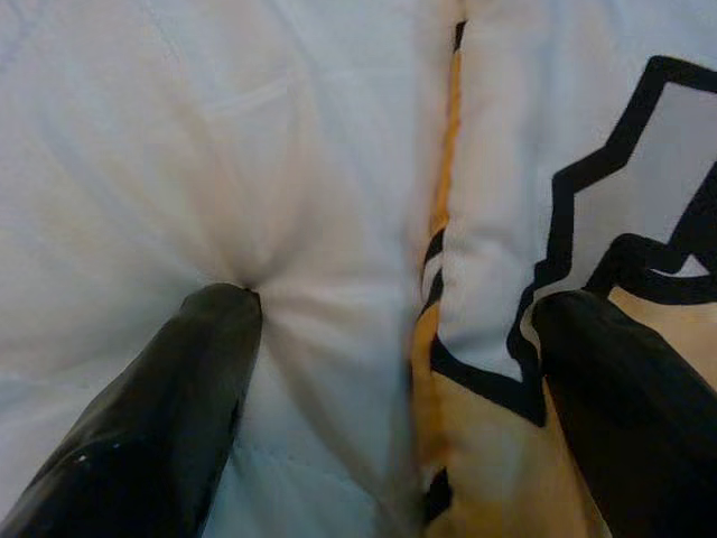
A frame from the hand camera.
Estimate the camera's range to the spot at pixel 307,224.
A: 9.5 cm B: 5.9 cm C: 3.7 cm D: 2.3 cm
A

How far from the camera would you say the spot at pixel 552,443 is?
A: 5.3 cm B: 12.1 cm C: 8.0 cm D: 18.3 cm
C

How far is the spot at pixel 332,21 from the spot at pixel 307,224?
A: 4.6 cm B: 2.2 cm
A

